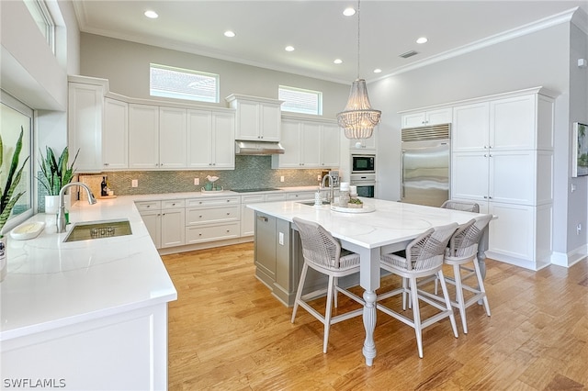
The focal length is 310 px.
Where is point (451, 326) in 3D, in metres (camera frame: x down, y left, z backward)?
(1.10, -1.32, -2.58)

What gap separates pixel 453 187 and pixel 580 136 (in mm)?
1677

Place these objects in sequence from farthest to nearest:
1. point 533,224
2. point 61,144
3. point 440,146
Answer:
point 440,146
point 533,224
point 61,144

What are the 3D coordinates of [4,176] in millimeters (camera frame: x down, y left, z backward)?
(-131, 2016, -2143)

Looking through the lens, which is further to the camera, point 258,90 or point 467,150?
point 258,90

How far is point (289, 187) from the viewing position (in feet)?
20.5

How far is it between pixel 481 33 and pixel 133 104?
512 cm

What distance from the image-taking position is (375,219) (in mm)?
2750

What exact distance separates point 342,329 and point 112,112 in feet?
13.0

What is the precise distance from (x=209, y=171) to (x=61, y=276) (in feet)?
13.8

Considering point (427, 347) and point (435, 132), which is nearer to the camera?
point (427, 347)

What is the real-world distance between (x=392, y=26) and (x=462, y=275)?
3.38 meters

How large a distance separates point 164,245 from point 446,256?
379 cm

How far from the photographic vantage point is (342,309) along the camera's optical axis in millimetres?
2889

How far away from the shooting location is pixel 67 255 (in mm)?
1646

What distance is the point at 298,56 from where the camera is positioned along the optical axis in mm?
5375

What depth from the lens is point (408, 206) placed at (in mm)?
3498

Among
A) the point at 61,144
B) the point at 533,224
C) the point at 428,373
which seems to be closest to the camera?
the point at 428,373

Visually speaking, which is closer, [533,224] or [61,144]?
[61,144]

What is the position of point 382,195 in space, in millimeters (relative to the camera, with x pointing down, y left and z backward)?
(10, -1909, -6633)

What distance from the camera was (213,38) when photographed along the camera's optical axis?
15.1 ft

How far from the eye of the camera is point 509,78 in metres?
4.53

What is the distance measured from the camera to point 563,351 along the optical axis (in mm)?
2250
